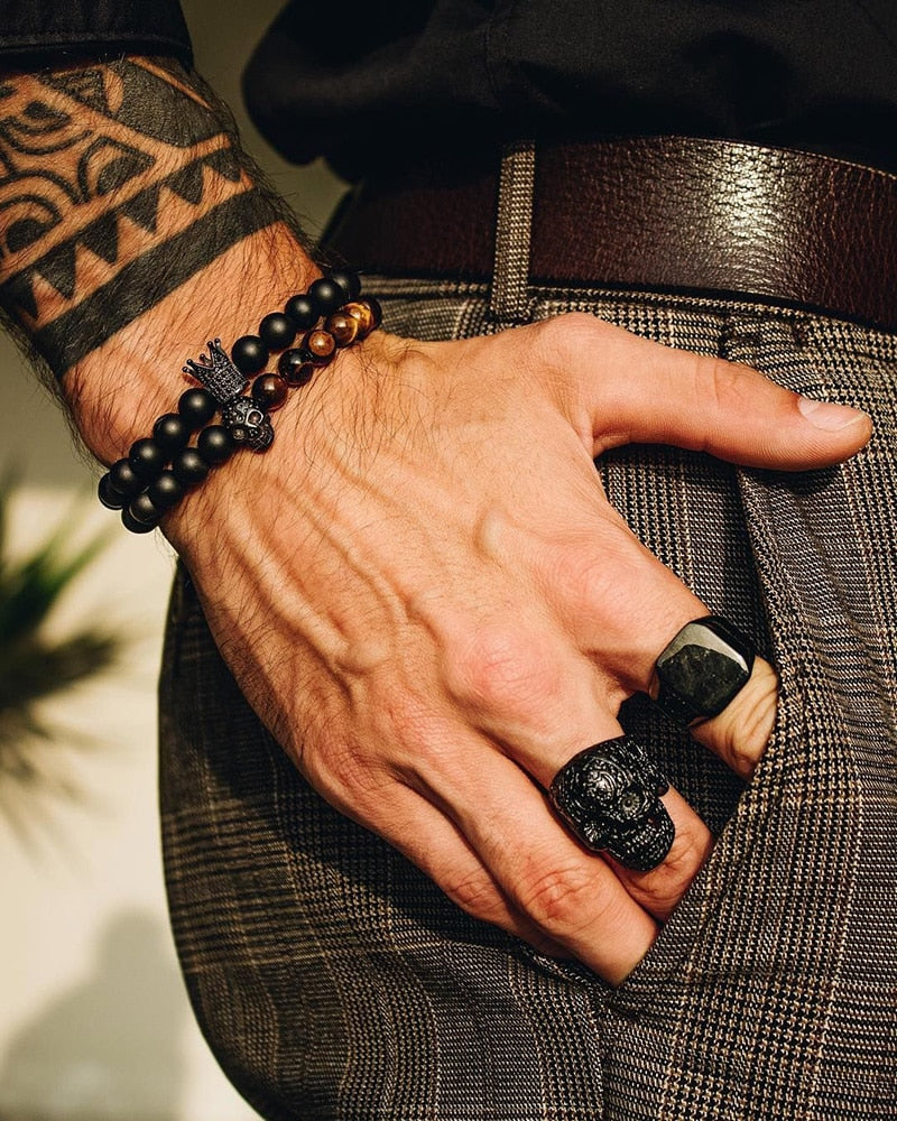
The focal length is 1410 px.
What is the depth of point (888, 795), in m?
0.286
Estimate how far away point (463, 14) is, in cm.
33.5
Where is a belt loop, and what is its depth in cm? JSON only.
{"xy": [514, 234], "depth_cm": 32.2}
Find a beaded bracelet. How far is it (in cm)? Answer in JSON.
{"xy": [228, 398], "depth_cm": 30.8}
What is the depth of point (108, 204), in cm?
31.6
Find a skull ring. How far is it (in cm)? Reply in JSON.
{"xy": [616, 803], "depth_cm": 28.6}
